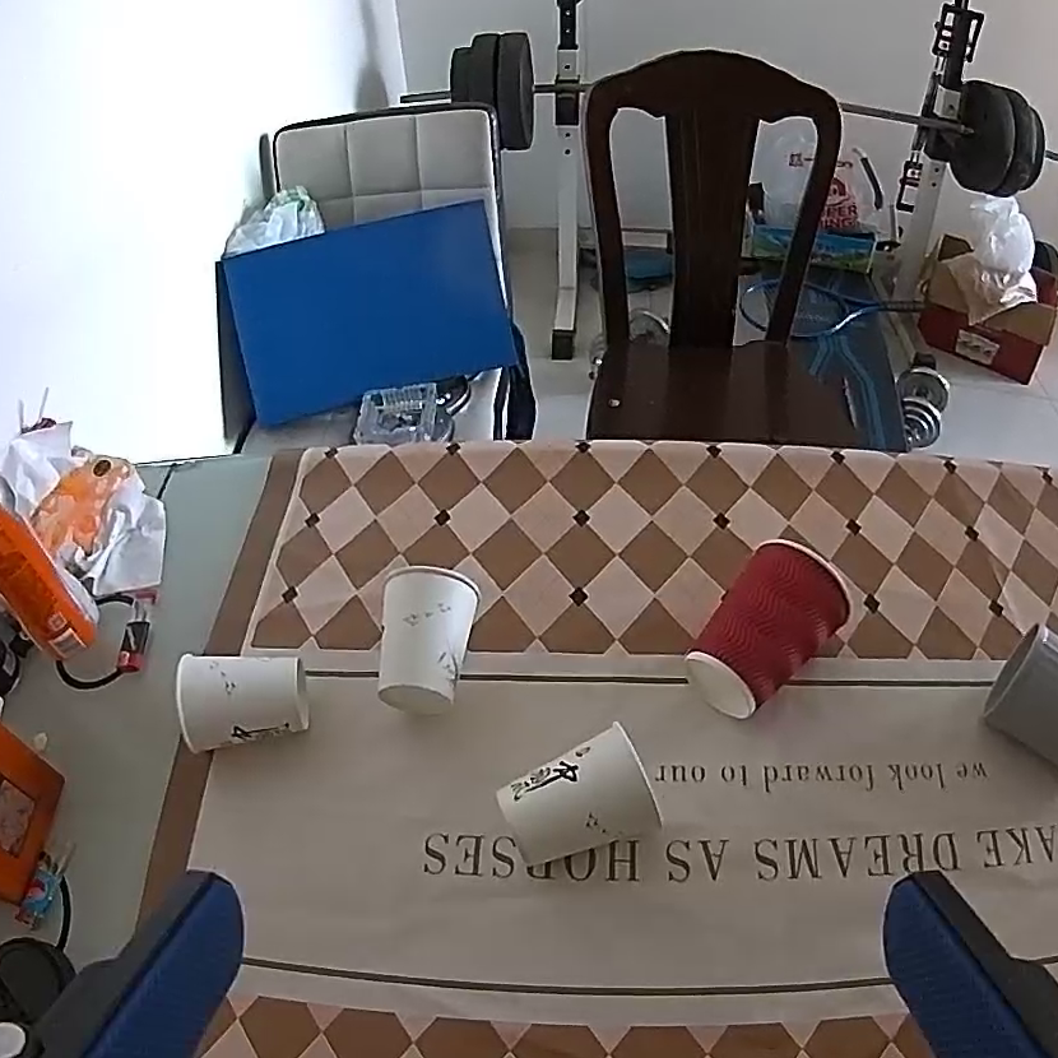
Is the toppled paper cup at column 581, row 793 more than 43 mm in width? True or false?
True
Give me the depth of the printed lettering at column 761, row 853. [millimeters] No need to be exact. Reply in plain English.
It's 509 mm away.
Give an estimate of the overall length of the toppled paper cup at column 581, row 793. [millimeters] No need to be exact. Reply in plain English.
close to 91 mm
